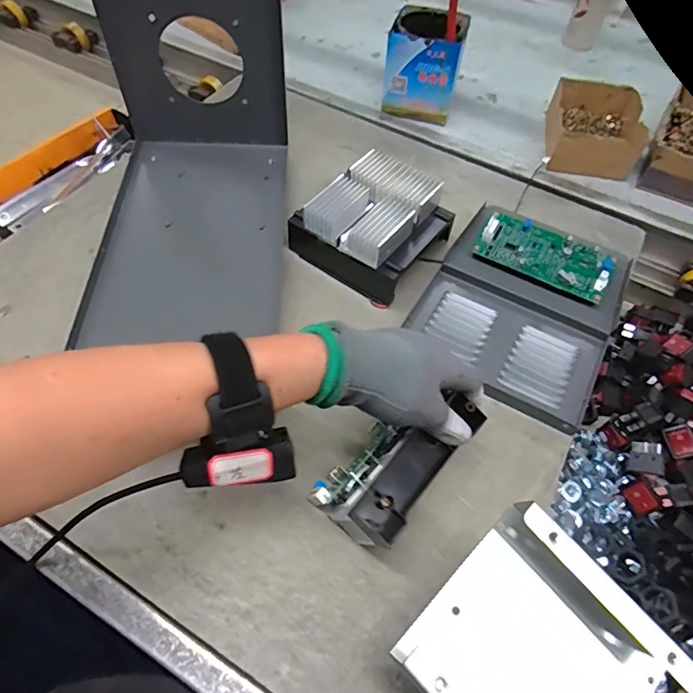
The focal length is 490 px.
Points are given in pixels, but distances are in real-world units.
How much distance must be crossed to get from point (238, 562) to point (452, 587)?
0.159m

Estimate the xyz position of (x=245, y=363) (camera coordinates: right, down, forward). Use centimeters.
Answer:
(-5.7, 1.0, 27.7)

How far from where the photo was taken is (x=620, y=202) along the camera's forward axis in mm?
603

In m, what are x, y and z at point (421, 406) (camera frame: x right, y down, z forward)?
(0.049, 0.039, 0.320)

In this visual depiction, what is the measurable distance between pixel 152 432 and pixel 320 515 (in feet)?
0.574

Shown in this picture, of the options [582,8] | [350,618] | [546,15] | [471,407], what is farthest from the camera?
[546,15]

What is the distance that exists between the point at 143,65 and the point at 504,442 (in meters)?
0.533

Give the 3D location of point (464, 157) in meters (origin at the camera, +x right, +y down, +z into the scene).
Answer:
(0.153, -0.243, 0.634)

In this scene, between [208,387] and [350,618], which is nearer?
[208,387]

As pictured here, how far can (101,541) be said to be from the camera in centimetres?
35.8

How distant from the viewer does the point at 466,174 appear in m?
0.621

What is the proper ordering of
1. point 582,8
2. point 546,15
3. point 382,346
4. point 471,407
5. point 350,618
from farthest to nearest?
point 546,15 > point 582,8 > point 471,407 > point 350,618 > point 382,346

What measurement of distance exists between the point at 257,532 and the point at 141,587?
0.087 m

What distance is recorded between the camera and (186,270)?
0.517 metres

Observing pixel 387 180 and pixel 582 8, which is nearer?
pixel 387 180

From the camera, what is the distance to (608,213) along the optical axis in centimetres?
59.9

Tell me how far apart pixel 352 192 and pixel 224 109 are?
0.675 feet

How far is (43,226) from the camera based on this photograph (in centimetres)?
53.4

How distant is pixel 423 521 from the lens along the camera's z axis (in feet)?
1.252

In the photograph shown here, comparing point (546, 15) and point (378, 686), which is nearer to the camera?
point (378, 686)

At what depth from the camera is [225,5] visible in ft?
1.576

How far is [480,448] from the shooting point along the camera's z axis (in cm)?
42.3

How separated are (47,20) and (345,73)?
551mm
